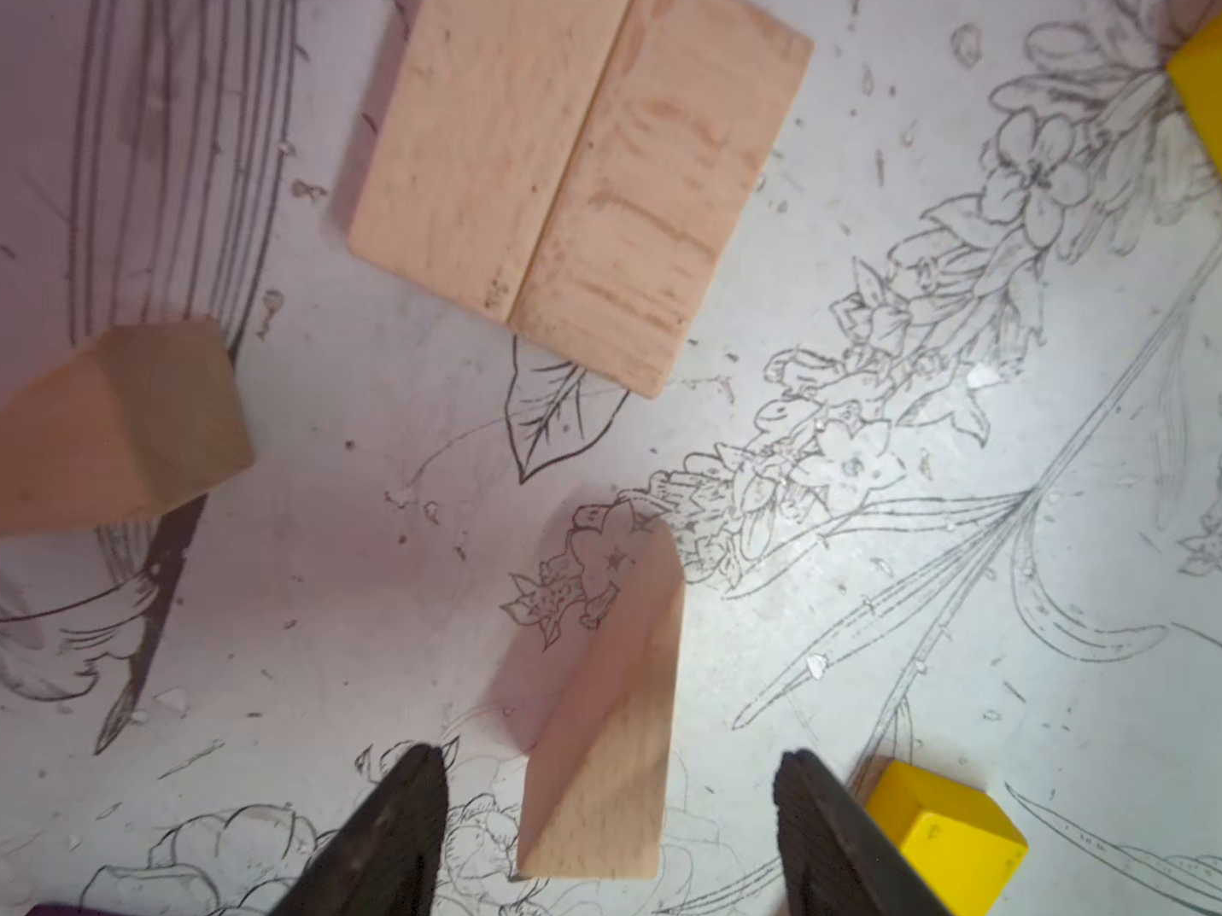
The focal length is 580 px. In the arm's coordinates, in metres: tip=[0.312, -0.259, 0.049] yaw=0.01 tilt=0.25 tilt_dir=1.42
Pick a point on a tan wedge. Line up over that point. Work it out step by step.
Tan wedge: at (604, 726)
Going straight down, the gripper lands at: (615, 745)
Error right in the picture ~ -0.002 m
Error up in the picture ~ 0.003 m
Picture right, in the arm's axes = (cos(yaw), sin(yaw)) = (cos(0.01), sin(0.01)) = (1.000, 0.010)
Picture up, in the arm's axes = (-sin(yaw), cos(yaw)) = (-0.010, 1.000)
Move = error right * picture right + error up * picture up = -0.002 * (1.000, 0.010) + 0.003 * (-0.010, 1.000) = (-0.002, 0.003) m
Target = tip + move = (0.312, -0.259) + (-0.002, 0.003) = (0.310, -0.256) m
Distance to move = sqrt((-0.002)**2 + 0.003**2) = 0.004 m
Already lined up (within 0.02 m)? 0.004 < 0.02, so yes
